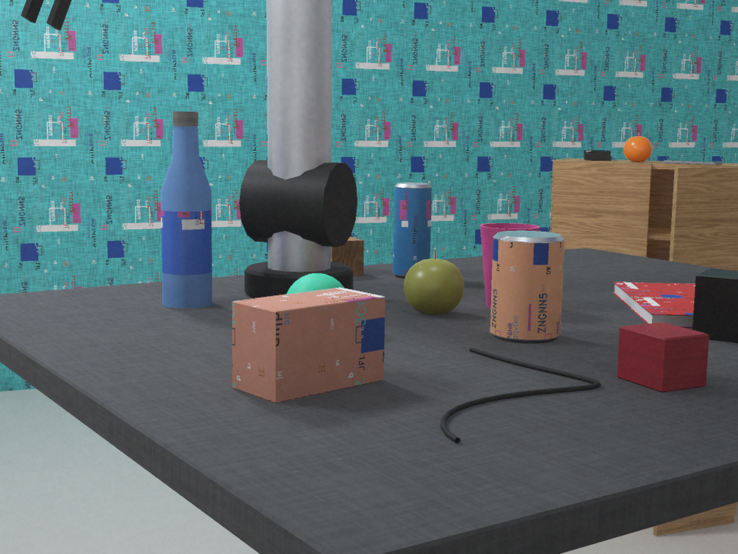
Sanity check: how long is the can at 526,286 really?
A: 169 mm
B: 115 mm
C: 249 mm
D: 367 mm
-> B
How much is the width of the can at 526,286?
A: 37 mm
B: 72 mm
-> B
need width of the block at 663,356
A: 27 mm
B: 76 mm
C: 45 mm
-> B
